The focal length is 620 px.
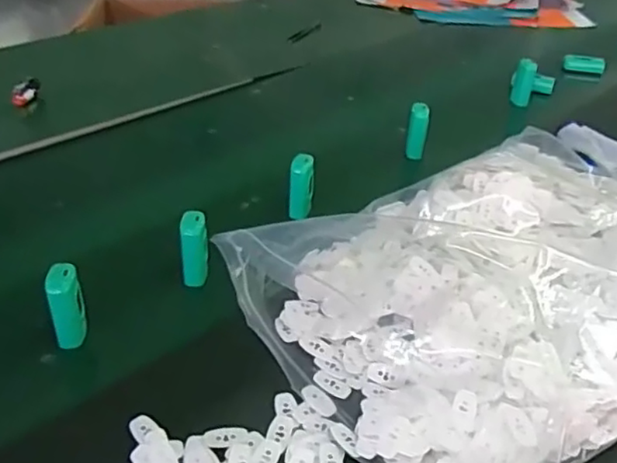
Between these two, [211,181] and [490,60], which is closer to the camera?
[211,181]

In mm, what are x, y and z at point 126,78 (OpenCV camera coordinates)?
(-379, -317, 1297)

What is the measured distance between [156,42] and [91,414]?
1.04 metres

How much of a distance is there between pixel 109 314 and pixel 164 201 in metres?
0.20

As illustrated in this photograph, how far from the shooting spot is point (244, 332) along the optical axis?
0.52 meters

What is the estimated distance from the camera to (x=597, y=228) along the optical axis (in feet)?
1.93

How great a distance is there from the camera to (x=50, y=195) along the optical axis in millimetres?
717

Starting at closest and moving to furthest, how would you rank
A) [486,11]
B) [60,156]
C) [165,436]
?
[165,436], [60,156], [486,11]

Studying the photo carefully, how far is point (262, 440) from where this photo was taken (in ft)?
1.46

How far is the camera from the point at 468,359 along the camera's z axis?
491mm

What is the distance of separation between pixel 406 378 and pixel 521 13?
3.693 feet

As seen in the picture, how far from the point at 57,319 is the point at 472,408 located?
1.078 feet

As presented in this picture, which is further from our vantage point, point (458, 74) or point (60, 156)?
point (458, 74)

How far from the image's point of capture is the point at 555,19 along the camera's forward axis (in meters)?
1.33

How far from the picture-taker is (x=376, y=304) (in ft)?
1.76

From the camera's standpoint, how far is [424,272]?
54.7 cm

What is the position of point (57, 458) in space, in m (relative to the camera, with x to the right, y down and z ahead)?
(-0.170, 0.153, 0.423)

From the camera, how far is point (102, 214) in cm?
70.0

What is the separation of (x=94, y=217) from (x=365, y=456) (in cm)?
41.5

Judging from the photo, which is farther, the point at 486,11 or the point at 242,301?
the point at 486,11

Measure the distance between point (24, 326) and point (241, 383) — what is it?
207 mm

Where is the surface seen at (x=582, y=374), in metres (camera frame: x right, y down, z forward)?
(0.206, 0.107, 0.465)

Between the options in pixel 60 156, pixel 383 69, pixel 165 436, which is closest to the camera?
pixel 165 436
